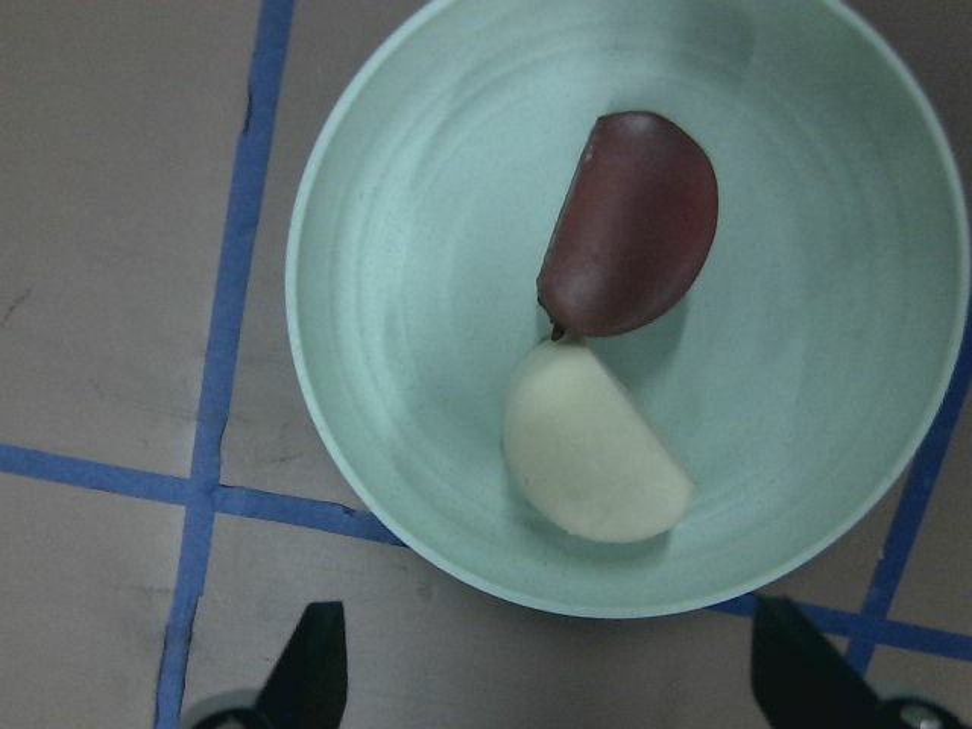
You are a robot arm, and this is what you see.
1. Along the approach direction, how far must the gripper still advance to reach the pale green plate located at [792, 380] (millimetres)? A rough figure will do. Spell it out.
seventy-six millimetres
2. Would a move to the left bring the gripper in line with the pale green plate?
nope
3. The pale green plate: does the gripper go up or down in its camera picture to point straight at it?
up
